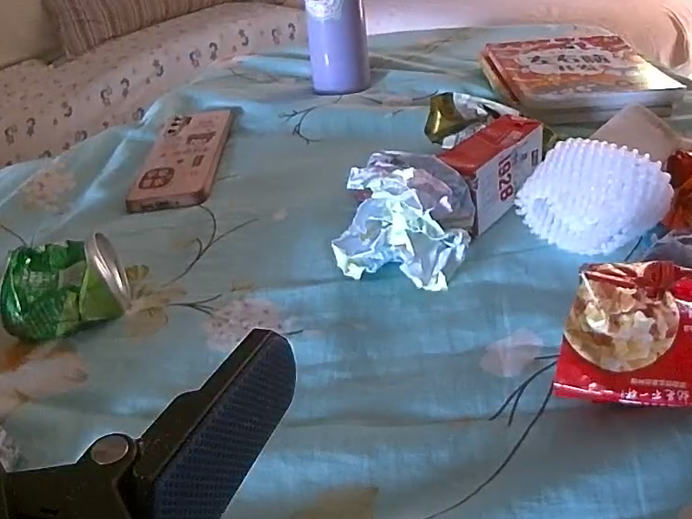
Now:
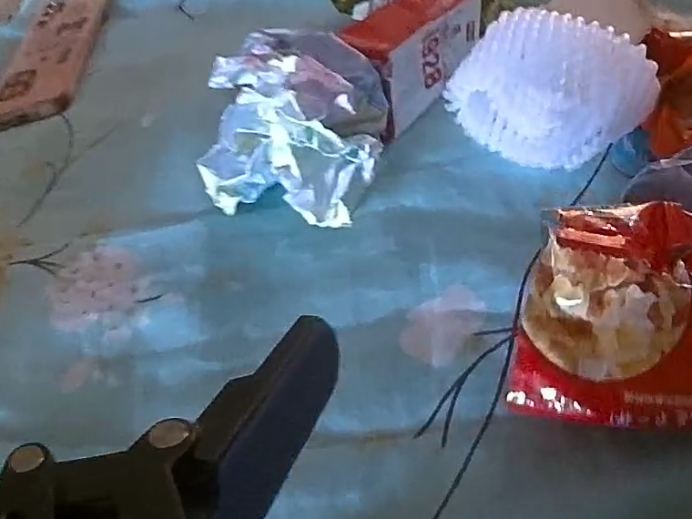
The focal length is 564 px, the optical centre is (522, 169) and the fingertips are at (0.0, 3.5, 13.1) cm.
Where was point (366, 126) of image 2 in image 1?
[459, 222]
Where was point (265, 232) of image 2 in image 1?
[381, 294]
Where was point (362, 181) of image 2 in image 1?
[456, 260]
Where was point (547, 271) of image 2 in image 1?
[581, 301]
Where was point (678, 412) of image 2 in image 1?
[668, 390]
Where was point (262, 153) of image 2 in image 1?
[383, 238]
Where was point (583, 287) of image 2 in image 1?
[604, 311]
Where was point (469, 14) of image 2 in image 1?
[533, 144]
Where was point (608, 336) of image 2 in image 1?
[622, 344]
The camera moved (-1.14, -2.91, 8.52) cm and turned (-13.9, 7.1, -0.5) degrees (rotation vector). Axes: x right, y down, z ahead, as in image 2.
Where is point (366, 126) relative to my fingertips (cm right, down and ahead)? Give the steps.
Match in image 1: (459, 222)
Lens distortion: small
Corrected for the turn = (459, 222) rotated by (13.9, -7.1, 0.5) degrees = (386, 83)
Parallax in y = 83 - 126 = -43 px
Pixels from centre = 83 - 169 = -86 px
Depth = (focal length * move down - pixels from centre * move ahead) / parallax = (564 * (-2.91) - (-86) * 8.52) / (-43) = (-1641.24 - (-732.72)) / (-43) = -908.52 / (-43) = 21.1 cm
Right of the camera ≈ -6.0 cm
Down from the camera ≈ -1.7 cm
From the fingertips = (right, down, depth) - fingertips = (-6.0, -1.7, 21.1) - (0.0, 3.5, 13.1) = (-6.0, -5.2, 8.0) cm
Between the fingers? no
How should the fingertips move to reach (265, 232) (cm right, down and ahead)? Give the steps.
Match in image 1: (381, 294)
Lens distortion: large, but it mostly cancels out here
Corrected for the turn = (381, 294) rotated by (13.9, -7.1, 0.5) degrees = (308, 156)
Parallax in y = 156 - 232 = -76 px
Pixels from centre = 156 - 169 = -13 px
Depth = (focal length * move down - pixels from centre * move ahead) / parallax = (564 * (-2.91) - (-13) * 8.52) / (-76) = (-1641.24 - (-110.76)) / (-76) = -1530.48 / (-76) = 20.1 cm
Right of the camera ≈ -9.9 cm
Down from the camera ≈ 2.4 cm
From the fingertips = (right, down, depth) - fingertips = (-9.9, 2.4, 20.1) - (0.0, 3.5, 13.1) = (-9.9, -1.1, 7.0) cm
Between the fingers? no
